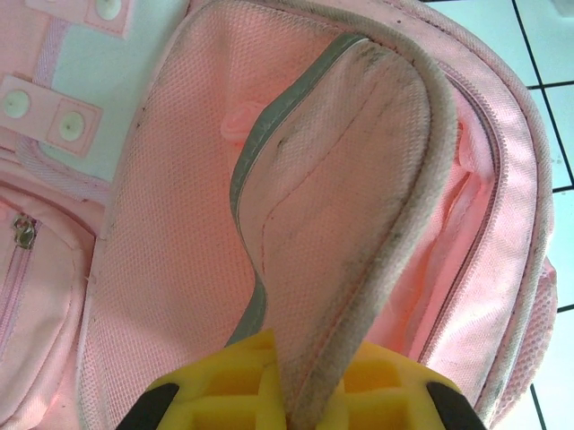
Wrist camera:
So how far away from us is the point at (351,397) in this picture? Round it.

roughly 6cm

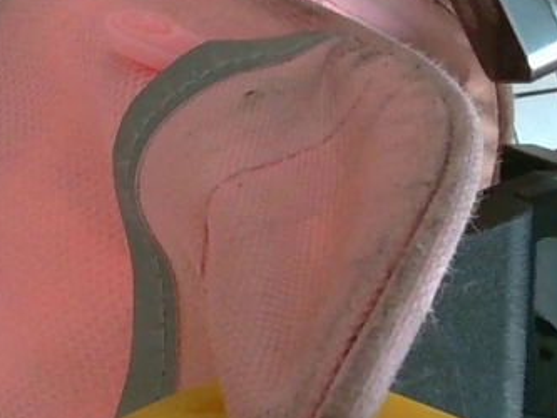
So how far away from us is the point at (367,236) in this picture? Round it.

roughly 8cm

